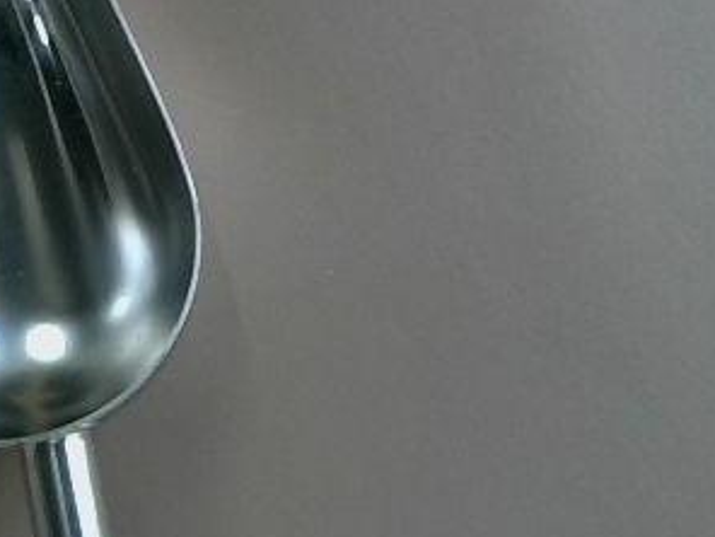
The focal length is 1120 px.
Tell me the distance from the camera to point (25, 380).
[A] 39.9 centimetres
[B] 28.4 centimetres
B
How far is point (578, 455) from where the picture was taken?
[A] 20.4 centimetres
[B] 32.1 centimetres
B
Estimate the distance that separates point (39, 32) and point (578, 455).
[A] 193.0 centimetres
[B] 18.6 centimetres
[C] 40.6 centimetres
[D] 88.5 centimetres
B
